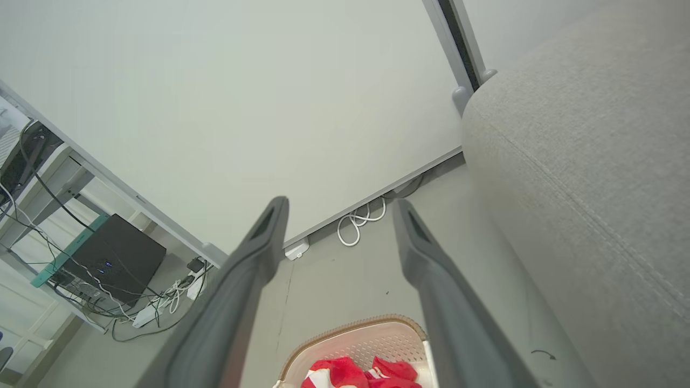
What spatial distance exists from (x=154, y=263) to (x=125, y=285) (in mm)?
298

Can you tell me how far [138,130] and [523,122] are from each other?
34.01 inches

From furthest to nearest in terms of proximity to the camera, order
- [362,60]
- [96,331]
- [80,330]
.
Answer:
[80,330] → [96,331] → [362,60]

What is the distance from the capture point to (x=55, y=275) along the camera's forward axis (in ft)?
4.323

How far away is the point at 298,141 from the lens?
0.736 metres

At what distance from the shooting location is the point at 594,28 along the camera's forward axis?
0.313m

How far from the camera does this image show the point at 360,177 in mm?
810

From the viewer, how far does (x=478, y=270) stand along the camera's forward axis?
559 mm

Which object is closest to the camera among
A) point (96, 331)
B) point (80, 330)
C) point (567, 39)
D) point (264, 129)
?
point (567, 39)

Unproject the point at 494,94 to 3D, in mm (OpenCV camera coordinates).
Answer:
(218, -139, 372)

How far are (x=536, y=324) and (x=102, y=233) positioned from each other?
2151 millimetres

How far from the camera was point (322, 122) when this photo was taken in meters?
0.708

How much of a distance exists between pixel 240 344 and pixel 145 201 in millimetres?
971

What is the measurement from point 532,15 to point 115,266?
7.216 feet

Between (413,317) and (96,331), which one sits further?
(96,331)

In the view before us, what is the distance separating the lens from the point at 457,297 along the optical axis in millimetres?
63

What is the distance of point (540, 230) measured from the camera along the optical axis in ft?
0.827

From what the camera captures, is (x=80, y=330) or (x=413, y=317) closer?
(x=413, y=317)

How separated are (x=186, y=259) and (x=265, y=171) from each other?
120.2 cm

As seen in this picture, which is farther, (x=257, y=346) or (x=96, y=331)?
(x=96, y=331)

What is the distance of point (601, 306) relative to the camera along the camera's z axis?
0.186m

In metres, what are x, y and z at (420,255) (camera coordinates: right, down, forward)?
(0.022, 0.018, 0.075)

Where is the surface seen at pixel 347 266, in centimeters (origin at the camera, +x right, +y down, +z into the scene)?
(1.4, 22.7, 79.5)
